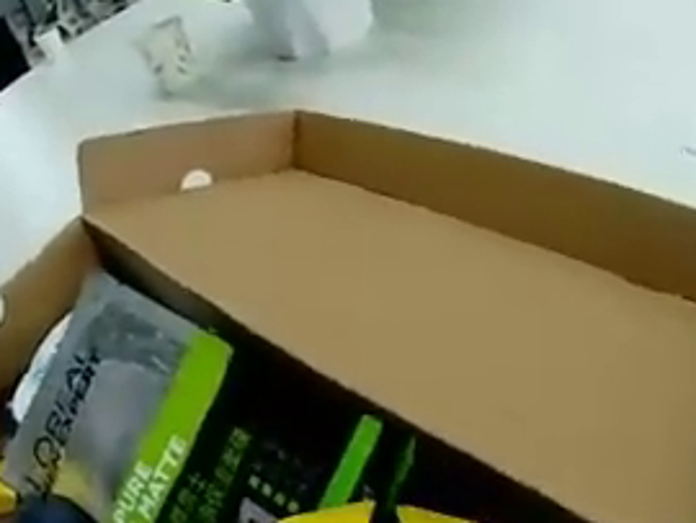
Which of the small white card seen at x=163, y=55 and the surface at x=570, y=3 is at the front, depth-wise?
surface at x=570, y=3

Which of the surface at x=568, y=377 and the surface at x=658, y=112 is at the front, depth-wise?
surface at x=568, y=377

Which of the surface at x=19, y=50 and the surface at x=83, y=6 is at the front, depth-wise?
surface at x=19, y=50

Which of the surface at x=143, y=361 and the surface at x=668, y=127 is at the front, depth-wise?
surface at x=143, y=361

